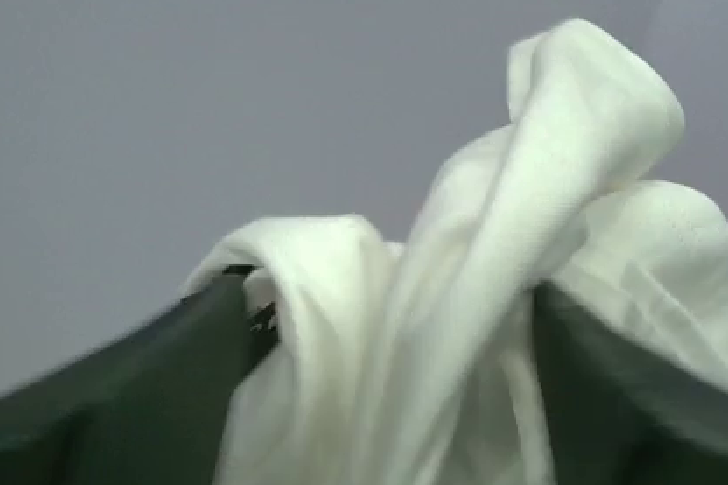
The white cloth at pixel (398, 477) lies at roughly 4.7 inches from the camera.
